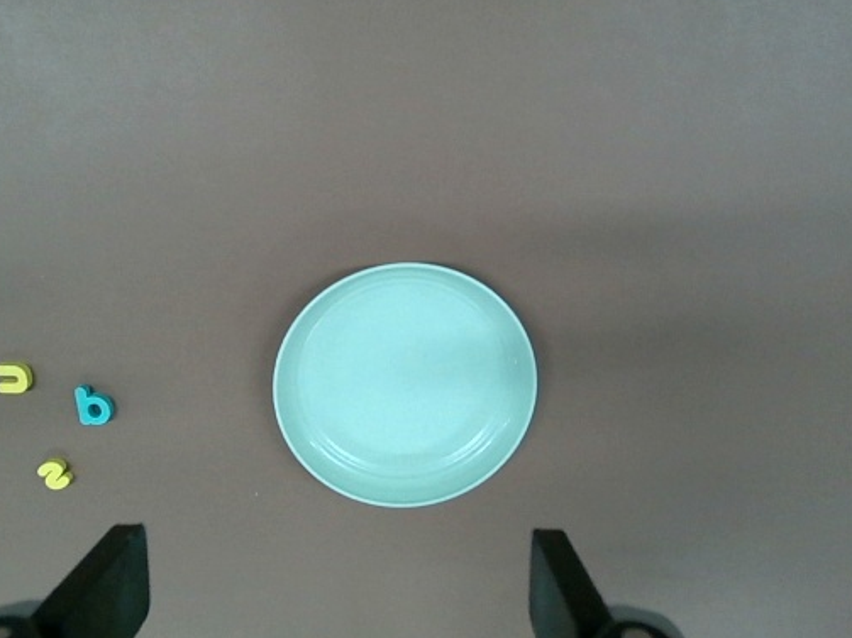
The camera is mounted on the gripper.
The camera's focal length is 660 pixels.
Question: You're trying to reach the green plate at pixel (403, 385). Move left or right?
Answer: Confirmed: right.

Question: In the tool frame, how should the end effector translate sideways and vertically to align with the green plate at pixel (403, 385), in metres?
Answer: Move 0.026 meters right and 0.043 meters down.

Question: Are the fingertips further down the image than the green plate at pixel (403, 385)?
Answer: Yes.

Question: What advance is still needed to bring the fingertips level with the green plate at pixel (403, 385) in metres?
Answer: Looks like 0.348 meters.

